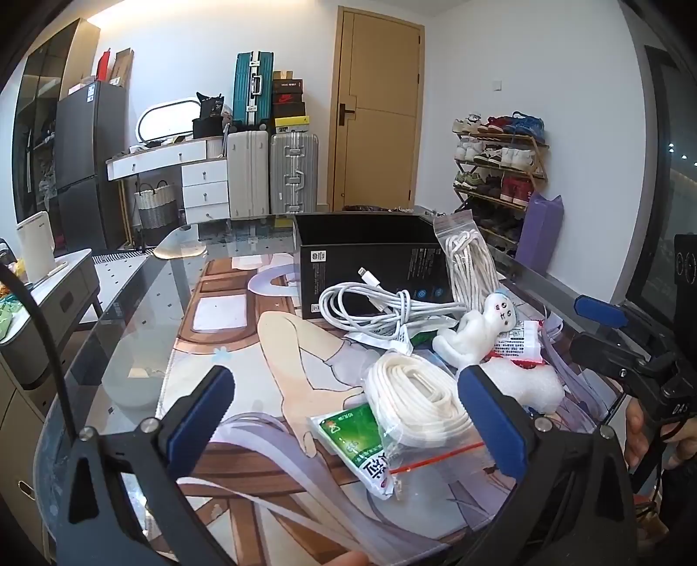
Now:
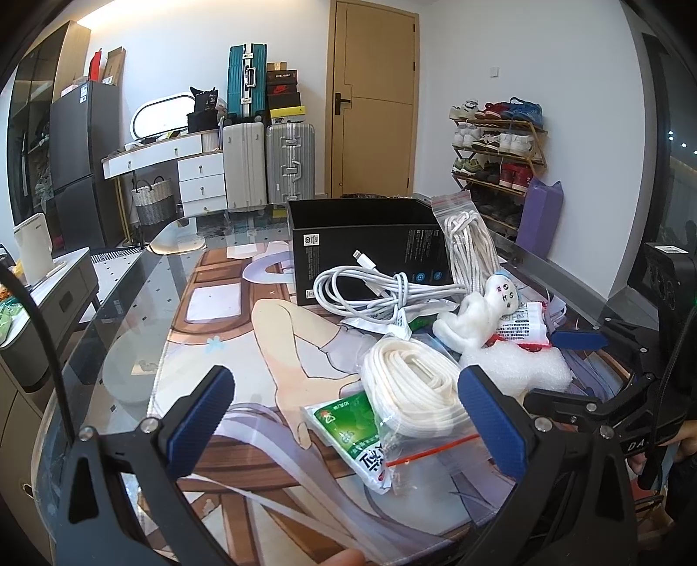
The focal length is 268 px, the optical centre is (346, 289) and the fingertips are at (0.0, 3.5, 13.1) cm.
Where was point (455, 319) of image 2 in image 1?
[453, 335]
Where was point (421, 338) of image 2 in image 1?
[421, 354]
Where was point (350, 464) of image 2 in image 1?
[354, 471]
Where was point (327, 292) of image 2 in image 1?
[332, 307]
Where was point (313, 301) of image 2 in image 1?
[318, 315]
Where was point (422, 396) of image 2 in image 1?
[423, 409]
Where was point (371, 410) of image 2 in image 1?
[375, 421]
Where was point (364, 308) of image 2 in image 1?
[367, 324]
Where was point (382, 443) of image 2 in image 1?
[385, 452]
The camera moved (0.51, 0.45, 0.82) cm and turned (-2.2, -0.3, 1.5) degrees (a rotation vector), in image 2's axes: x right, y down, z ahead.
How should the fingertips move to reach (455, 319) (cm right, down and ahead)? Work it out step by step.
Same point in image 1: (453, 335)
Lens distortion: small
With the camera's turn undone = (453, 335) rotated by (2.2, 0.3, -1.5) degrees = (455, 322)
Parallax in y = 322 - 319 = 3 px, too small to triangulate
Depth ≈ 18.2 cm
Right of the camera ≈ 7.8 cm
Down from the camera ≈ 2.2 cm
From the fingertips = (right, down, depth) - fingertips = (7.8, 2.2, 18.2) - (0.0, 3.5, 13.1) = (7.8, -1.3, 5.1) cm
Between the fingers? no
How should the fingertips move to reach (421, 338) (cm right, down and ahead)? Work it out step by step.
Same point in image 1: (421, 354)
Lens distortion: small
With the camera's turn undone = (421, 354) rotated by (2.2, 0.3, -1.5) degrees = (423, 341)
Parallax in y = 341 - 338 = 3 px, too small to triangulate
Depth ≈ 19.4 cm
Right of the camera ≈ 5.6 cm
Down from the camera ≈ 3.8 cm
From the fingertips = (right, down, depth) - fingertips = (5.6, 3.8, 19.4) - (0.0, 3.5, 13.1) = (5.6, 0.3, 6.3) cm
Between the fingers? no
